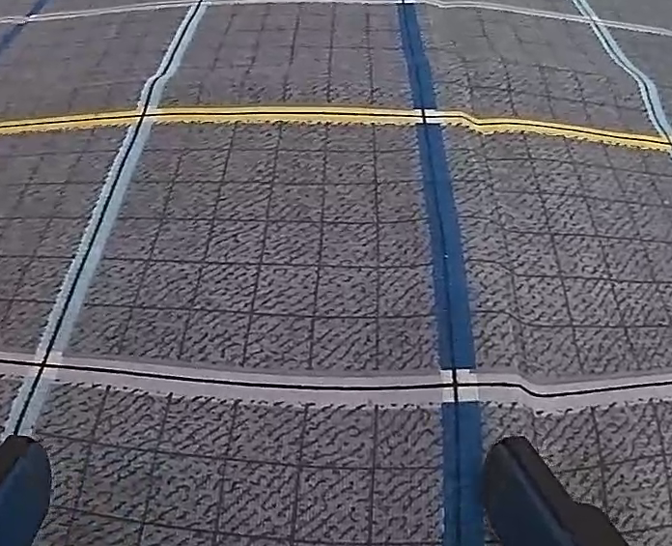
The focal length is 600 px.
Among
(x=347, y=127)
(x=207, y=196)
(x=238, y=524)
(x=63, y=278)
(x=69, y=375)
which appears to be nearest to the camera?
(x=238, y=524)

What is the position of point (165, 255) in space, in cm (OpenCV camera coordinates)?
(-4.9, -0.5, 16.5)

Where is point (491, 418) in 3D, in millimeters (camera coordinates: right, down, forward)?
(37, 33, 132)

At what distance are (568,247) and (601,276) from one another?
13 mm

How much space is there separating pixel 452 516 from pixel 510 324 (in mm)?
54

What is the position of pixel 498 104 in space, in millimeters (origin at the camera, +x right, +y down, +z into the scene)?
(63, -64, 216)

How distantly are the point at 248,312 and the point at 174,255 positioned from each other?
3.1 cm

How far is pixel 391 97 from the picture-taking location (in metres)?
0.217

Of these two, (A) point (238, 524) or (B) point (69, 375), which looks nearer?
(A) point (238, 524)

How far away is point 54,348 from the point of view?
144 millimetres

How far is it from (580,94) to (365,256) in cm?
13.1

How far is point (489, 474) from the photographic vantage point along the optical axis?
0.111m

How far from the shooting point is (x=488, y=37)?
253mm

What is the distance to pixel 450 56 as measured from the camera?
0.787 feet

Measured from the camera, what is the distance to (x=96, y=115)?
0.213m

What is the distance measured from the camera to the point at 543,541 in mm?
85

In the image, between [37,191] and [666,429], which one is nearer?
[666,429]

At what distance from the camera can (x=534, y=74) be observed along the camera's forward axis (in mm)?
232

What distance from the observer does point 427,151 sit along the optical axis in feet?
0.641

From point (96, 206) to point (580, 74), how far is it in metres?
0.204

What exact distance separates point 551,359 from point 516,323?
14 mm

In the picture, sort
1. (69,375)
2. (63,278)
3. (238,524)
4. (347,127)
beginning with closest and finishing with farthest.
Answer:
(238,524)
(69,375)
(63,278)
(347,127)
